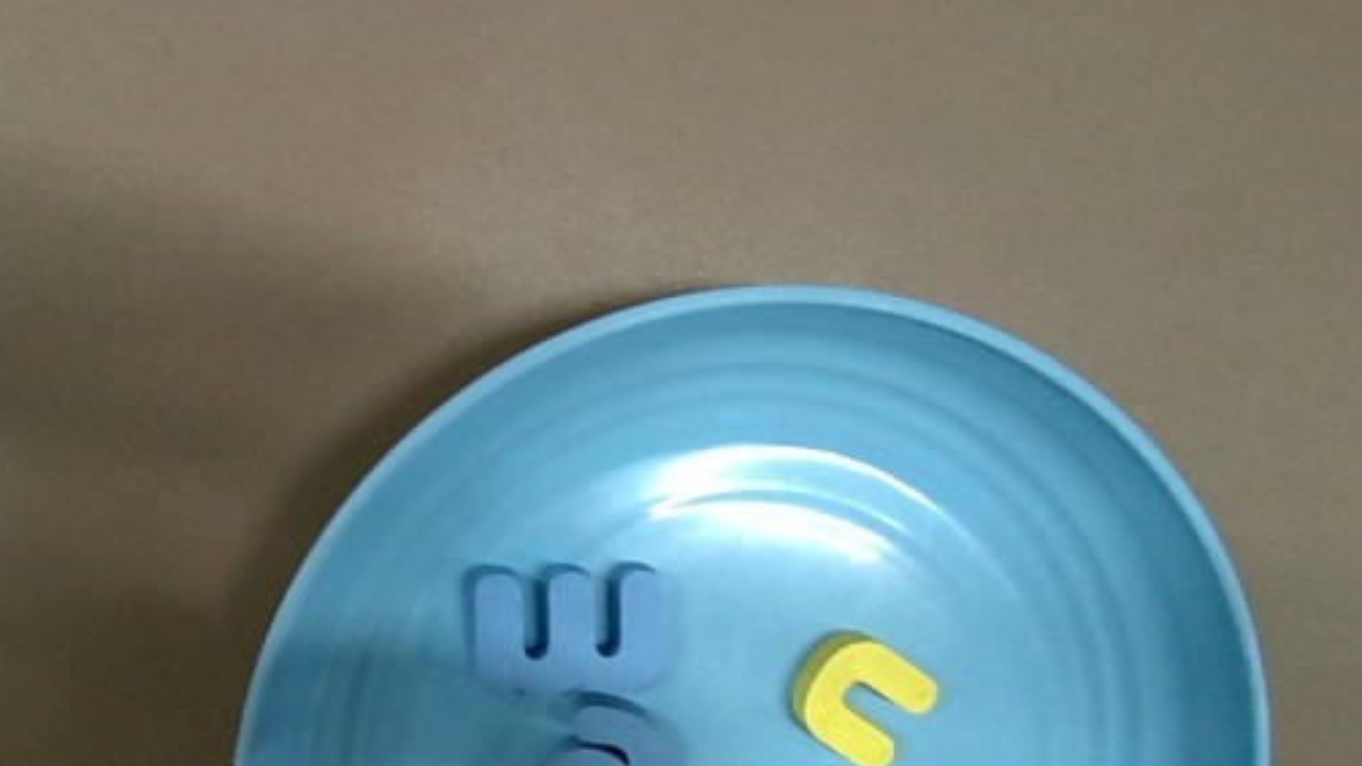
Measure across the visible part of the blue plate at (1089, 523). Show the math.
Physical span ≈ 18.9 cm
Edge pixels: (245, 714), (1265, 714)
Span in pixels = 1265 - 245 = 1020 px
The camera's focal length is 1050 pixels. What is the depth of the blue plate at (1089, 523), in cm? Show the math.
Distance from the camera = focal length · physical span / span in pixels = 1050 · 18.9 / 1020 = 19.5 cm
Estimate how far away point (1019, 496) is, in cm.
20.8
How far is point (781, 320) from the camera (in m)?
0.186
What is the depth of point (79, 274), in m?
0.193
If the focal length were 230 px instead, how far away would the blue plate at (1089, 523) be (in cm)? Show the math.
Distance from the camera = focal length · physical span / span in pixels = 230 · 18.9 / 1020 = 4.3 cm
